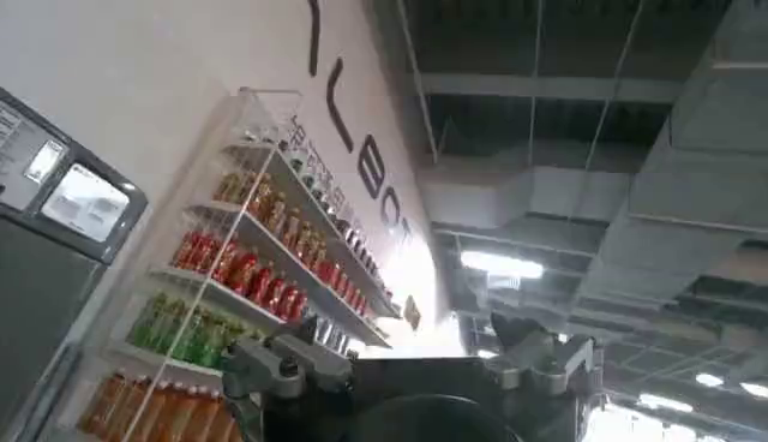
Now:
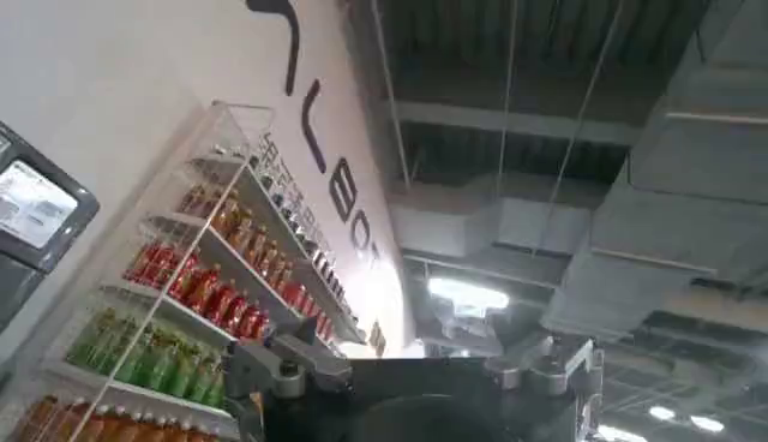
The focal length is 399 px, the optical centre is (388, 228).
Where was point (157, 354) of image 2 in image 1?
[207, 334]
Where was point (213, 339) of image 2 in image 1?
[255, 318]
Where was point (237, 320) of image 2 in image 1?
[277, 300]
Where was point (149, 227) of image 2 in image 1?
[190, 215]
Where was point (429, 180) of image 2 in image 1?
[457, 153]
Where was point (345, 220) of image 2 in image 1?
[374, 197]
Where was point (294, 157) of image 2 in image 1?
[322, 138]
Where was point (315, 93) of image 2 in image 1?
[338, 71]
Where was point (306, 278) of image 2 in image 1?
[340, 256]
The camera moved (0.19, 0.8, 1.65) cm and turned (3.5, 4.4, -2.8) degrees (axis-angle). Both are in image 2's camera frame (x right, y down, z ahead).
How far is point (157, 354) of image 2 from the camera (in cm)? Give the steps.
Same point in image 1: (207, 334)
Lens distortion: small
Corrected for the turn = (207, 334) rotated by (-3.5, -4.4, 2.8) degrees = (159, 355)
Disparity in x = 159 - 157 = 2 px, too small to triangulate
Depth by eye: about 183.1 cm
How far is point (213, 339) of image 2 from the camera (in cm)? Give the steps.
Same point in image 1: (255, 318)
Lens distortion: small
Corrected for the turn = (255, 318) rotated by (-3.5, -4.4, 2.8) degrees = (212, 339)
Disparity in x = 212 - 213 = -1 px, too small to triangulate
Depth by eye: about 222.0 cm
